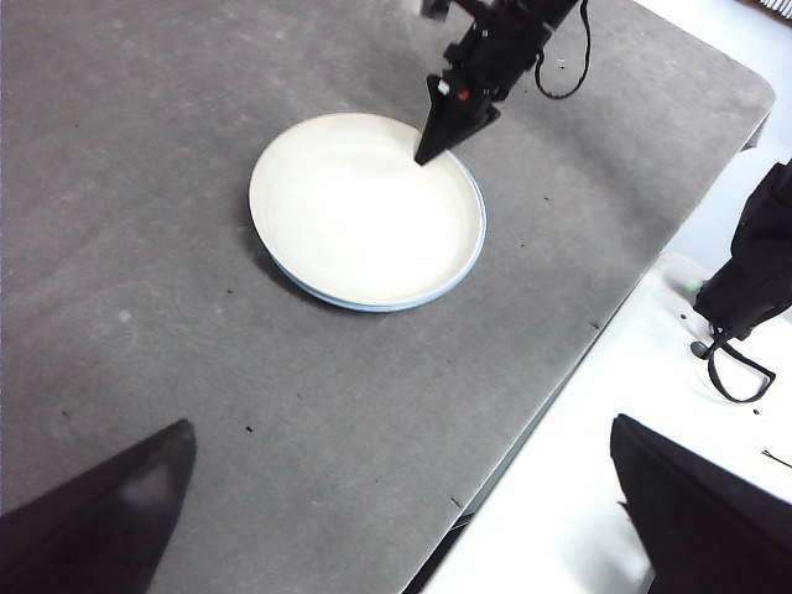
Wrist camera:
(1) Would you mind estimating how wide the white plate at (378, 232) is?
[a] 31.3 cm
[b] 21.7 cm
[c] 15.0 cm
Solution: b
